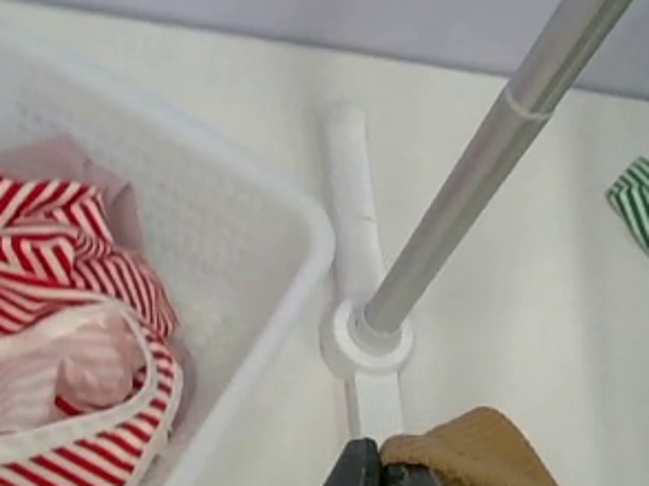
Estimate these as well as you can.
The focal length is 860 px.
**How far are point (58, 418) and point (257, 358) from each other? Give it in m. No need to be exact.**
0.10 metres.

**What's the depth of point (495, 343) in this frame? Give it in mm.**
596 millimetres.

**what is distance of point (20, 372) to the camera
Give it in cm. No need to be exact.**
41 centimetres.

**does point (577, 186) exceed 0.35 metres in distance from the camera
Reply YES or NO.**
YES.

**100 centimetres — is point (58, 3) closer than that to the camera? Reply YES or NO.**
YES.

